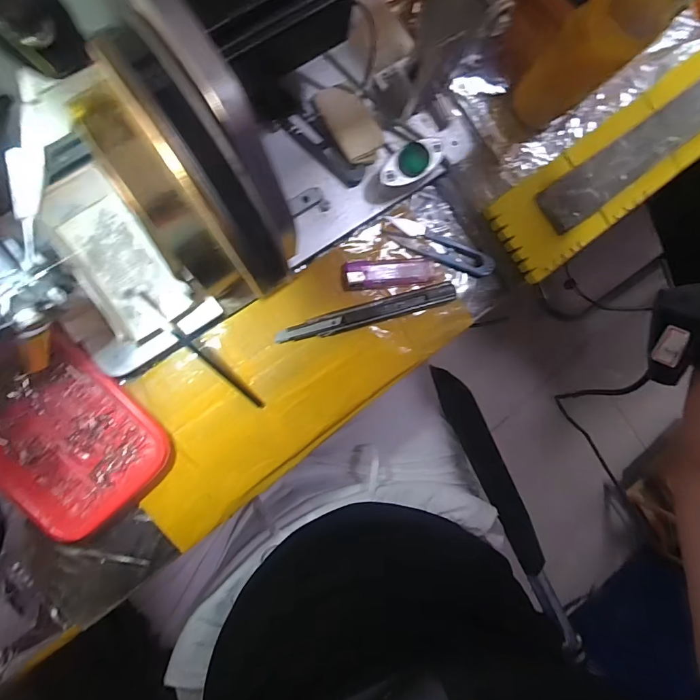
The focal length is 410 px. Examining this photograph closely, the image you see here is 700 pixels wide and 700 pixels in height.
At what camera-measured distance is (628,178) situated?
0.382m

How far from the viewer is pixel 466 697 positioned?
0.489m

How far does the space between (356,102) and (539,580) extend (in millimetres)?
616

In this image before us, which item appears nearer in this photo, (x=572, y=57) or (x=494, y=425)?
(x=572, y=57)

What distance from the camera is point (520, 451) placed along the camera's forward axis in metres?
1.361

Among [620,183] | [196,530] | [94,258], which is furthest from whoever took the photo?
[620,183]

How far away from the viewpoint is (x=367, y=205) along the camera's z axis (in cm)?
33.8

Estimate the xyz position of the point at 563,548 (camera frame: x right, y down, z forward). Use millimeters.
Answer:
(673, 626, 1305)

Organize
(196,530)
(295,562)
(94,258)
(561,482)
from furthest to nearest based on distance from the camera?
(561,482), (295,562), (196,530), (94,258)

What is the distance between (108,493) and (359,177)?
319 millimetres

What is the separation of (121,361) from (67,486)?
0.107m

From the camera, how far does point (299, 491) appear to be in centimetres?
50.2

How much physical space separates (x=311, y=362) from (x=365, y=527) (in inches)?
11.30

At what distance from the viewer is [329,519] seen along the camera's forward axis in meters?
0.513

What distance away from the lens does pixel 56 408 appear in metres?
0.319

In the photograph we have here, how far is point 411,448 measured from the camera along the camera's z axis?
52.4cm

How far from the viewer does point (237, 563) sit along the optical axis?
1.499 feet

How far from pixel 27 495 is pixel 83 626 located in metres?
0.121

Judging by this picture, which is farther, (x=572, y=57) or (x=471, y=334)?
(x=471, y=334)

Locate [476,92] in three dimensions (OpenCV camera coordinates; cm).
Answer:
(11.6, -23.5, 37.7)

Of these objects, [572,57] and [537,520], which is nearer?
[572,57]

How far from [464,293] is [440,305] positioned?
2.4cm

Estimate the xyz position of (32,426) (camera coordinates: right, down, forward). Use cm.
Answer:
(-24.3, 5.9, 31.6)
